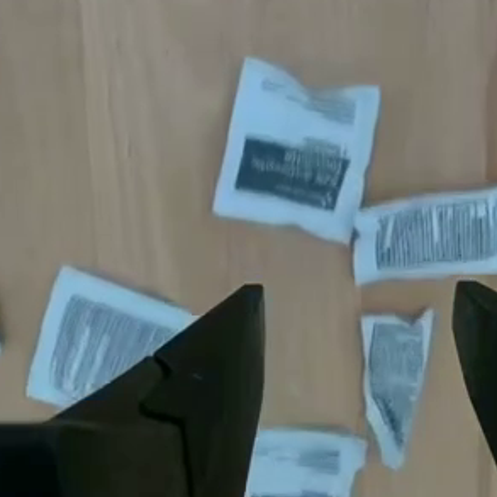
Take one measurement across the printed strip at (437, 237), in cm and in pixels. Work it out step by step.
True span ≈ 3.1 cm
Edges: (434, 194), (440, 277)
Span in the image = sqrt((440 - 434)^2 + (277 - 194)^2) = 83 px
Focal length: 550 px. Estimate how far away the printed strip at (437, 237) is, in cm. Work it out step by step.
Distance from the camera = focal length * true span / span in the image = 550 * 3.1 / 83 = 20.5 cm
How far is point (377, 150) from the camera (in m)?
0.19
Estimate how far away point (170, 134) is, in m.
0.19
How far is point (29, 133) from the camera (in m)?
0.18
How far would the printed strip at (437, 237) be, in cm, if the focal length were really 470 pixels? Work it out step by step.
Distance from the camera = focal length * true span / span in the image = 470 * 3.1 / 83 = 17.6 cm
